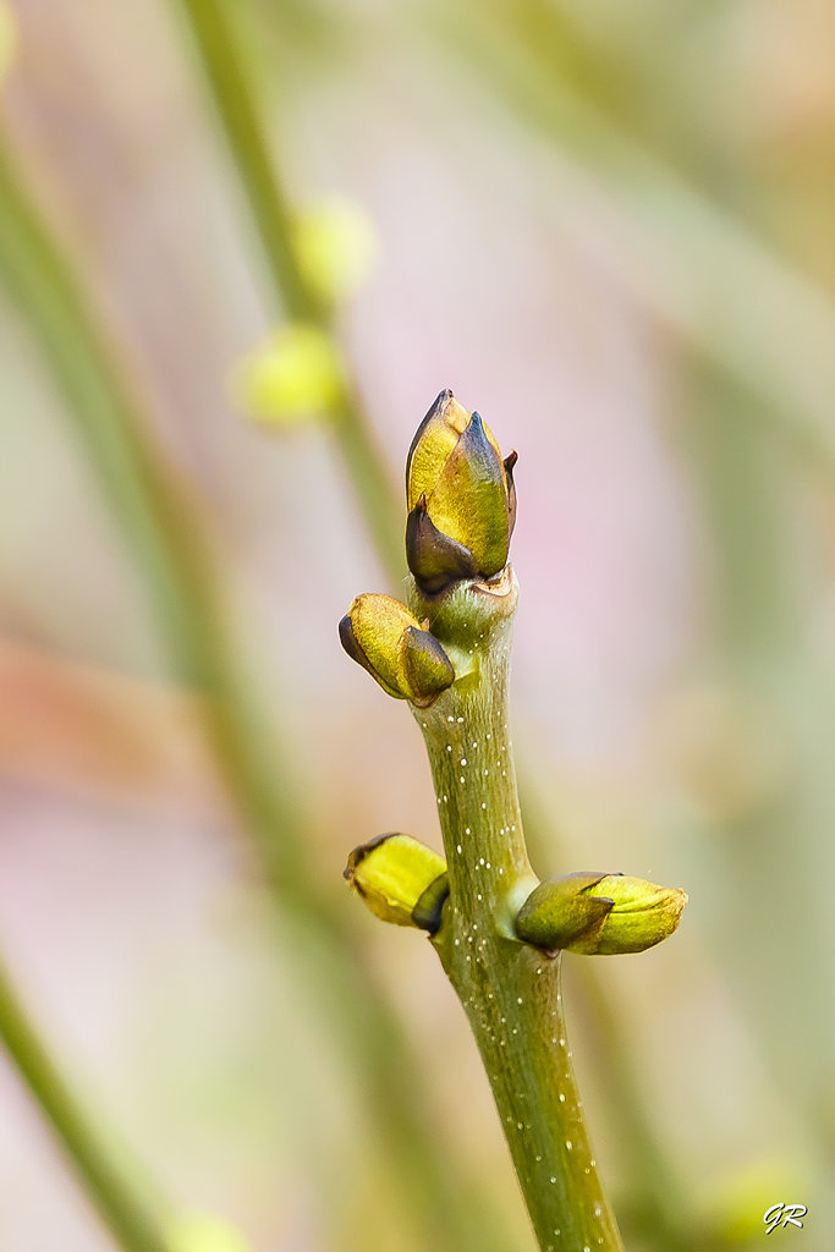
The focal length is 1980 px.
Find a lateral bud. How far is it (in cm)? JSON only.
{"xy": [598, 915], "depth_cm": 12.8}
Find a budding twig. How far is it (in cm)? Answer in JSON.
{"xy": [484, 824], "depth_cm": 12.8}
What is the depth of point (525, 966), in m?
0.130
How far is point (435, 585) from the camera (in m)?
0.124
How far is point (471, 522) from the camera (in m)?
0.124
